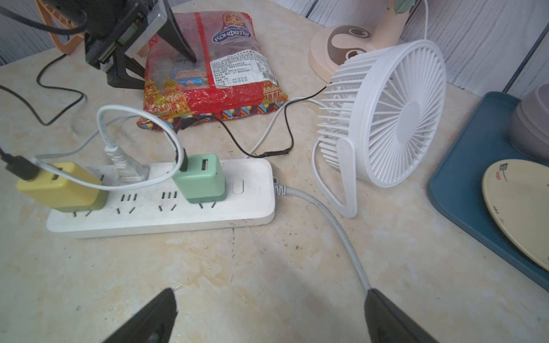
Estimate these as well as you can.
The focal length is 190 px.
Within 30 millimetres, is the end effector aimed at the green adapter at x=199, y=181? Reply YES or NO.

NO

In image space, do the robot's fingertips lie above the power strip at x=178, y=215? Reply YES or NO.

NO.

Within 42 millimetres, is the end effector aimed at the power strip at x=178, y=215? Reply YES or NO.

NO

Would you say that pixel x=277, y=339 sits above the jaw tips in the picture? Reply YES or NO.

NO.

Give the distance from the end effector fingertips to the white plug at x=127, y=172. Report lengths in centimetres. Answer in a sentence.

The white plug at x=127, y=172 is located 19.1 centimetres from the end effector's fingertips.

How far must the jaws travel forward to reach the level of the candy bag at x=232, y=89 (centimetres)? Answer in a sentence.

The axial distance from the jaws to the candy bag at x=232, y=89 is 22.6 centimetres.

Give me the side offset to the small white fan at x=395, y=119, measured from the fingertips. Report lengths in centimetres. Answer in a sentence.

The side-to-side move that centers the gripper on the small white fan at x=395, y=119 is 11.4 centimetres to the right.

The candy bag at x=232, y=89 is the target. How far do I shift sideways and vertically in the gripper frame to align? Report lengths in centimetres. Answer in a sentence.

The alignment correction needed for the candy bag at x=232, y=89 in the tool frame is 5.7 centimetres to the left and 7.3 centimetres up.

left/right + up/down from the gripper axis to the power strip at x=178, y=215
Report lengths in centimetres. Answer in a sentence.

Aligning the claw with the power strip at x=178, y=215 in the tool frame takes 9.4 centimetres to the left and 2.7 centimetres down.

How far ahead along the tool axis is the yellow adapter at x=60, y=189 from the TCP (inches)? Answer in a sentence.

The forward distance from the fingertips along the approach axis to the yellow adapter at x=60, y=189 is 3.0 inches.

